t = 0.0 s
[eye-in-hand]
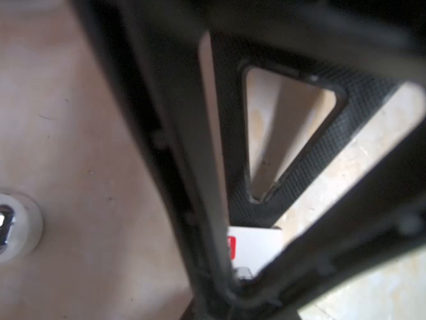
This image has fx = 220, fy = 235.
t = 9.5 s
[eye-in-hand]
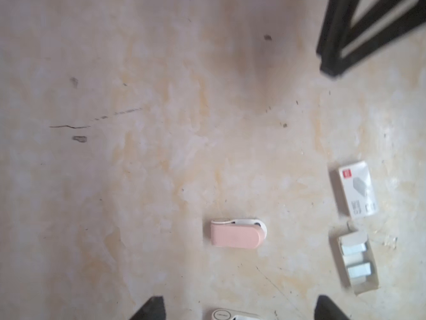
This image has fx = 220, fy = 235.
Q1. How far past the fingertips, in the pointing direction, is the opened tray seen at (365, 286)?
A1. 10.9 centimetres more.

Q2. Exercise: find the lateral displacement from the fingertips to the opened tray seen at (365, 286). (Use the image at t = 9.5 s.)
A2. It's 14.5 centimetres to the right.

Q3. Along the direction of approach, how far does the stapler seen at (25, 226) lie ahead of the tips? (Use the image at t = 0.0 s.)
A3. Around 1.5 centimetres forward.

